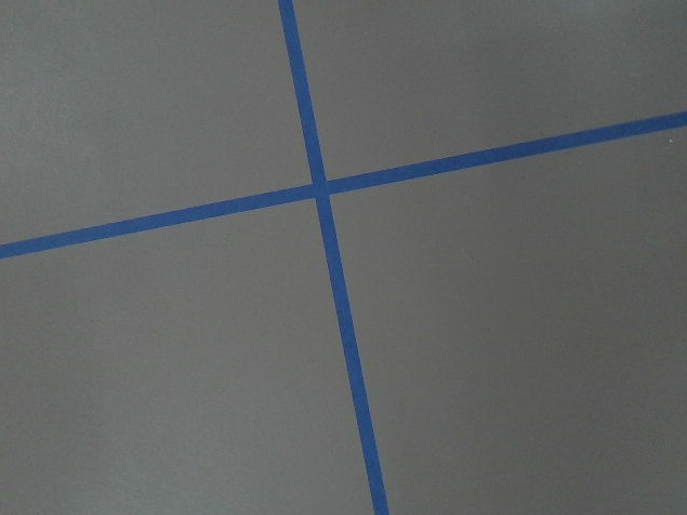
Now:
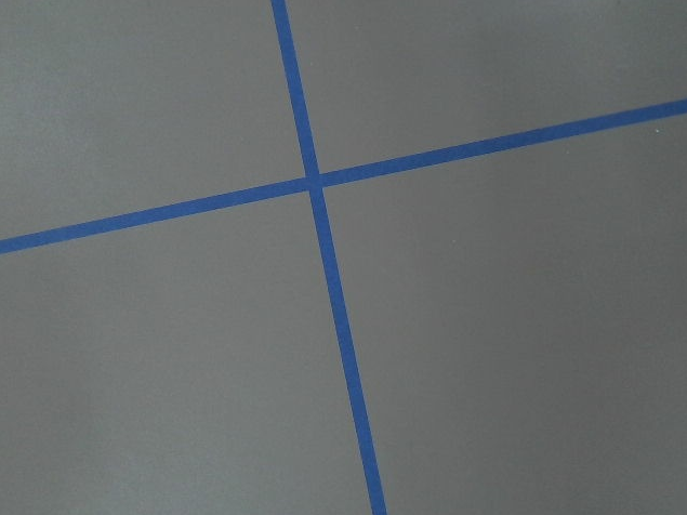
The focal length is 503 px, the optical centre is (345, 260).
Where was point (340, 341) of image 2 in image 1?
[345, 350]
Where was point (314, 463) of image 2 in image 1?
[317, 473]
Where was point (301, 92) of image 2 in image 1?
[308, 98]
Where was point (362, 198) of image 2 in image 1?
[369, 206]
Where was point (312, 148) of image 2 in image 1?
[318, 155]
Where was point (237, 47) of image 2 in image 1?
[243, 50]
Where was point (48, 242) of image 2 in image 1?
[50, 247]
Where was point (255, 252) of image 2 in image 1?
[260, 260]
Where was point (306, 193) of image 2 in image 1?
[313, 200]
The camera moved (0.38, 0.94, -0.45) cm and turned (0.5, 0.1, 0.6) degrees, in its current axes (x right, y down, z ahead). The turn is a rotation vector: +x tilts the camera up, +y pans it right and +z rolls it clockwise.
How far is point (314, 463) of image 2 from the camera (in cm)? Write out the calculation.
In image 1: (317, 473)
Lens distortion: small
Corrected for the turn = (317, 473) rotated by (-0.5, -0.1, -0.6) degrees = (318, 479)
Disparity in y = 479 − 463 = 16 px
Pixels from centre = 479 − 260 = 219 px
Depth = (focal length × move down − pixels from centre × move ahead) / disparity = (503 × 0.94 − 219 × (-0.45)) / 16 = (472.82 − (-98.55)) / 16 = 571.37 / 16 = 35.7 cm
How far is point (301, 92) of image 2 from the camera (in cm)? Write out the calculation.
In image 1: (308, 98)
Lens distortion: small
Corrected for the turn = (308, 98) rotated by (-0.5, -0.1, -0.6) degrees = (306, 103)
Disparity in y = 103 − 92 = 11 px
Pixels from centre = 103 − 260 = -157 px
Depth = (focal length × move down − pixels from centre × move ahead) / disparity = (503 × 0.94 − (-157) × (-0.45)) / 11 = (472.82 − 70.65) / 11 = 402.17 / 11 = 36.6 cm
